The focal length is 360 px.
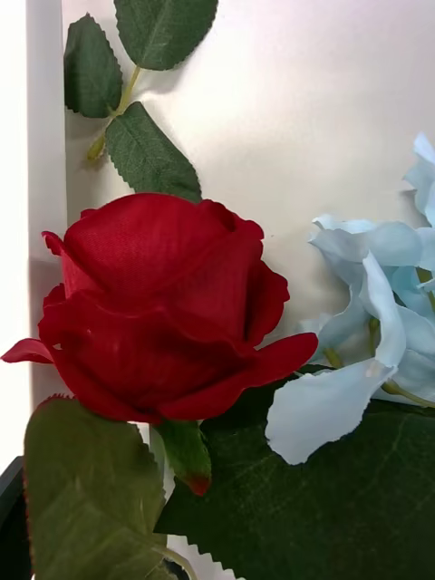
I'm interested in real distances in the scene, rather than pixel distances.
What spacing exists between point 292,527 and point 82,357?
0.070 m

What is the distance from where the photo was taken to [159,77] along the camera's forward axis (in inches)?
6.51

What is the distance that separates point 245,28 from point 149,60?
0.047 m

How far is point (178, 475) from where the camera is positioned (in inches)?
3.60

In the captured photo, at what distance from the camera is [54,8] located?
14.2 centimetres

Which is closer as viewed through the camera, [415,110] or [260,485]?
[260,485]

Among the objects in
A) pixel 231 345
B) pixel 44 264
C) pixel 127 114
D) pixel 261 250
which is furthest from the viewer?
pixel 127 114

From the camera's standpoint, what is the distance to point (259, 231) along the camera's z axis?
0.111 meters

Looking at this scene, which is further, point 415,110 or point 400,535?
point 415,110

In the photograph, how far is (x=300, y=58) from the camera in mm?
155

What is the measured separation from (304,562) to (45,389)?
0.099 metres

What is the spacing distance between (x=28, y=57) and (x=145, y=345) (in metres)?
0.121

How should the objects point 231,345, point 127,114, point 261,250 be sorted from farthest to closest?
point 127,114
point 261,250
point 231,345

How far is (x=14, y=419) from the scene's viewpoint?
0.126 metres

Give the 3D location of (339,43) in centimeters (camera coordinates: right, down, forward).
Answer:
(5.4, -10.7, 15.3)

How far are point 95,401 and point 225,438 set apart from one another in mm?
40

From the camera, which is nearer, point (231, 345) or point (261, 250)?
point (231, 345)

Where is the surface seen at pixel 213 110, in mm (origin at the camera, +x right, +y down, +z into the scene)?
(-1, -82, 161)

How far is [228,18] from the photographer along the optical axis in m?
0.162

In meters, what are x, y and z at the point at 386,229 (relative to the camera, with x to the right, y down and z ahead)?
(0.041, -0.015, 0.086)

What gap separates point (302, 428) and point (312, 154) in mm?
116

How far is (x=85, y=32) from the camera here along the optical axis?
15.7cm

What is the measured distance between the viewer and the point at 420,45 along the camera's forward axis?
147mm
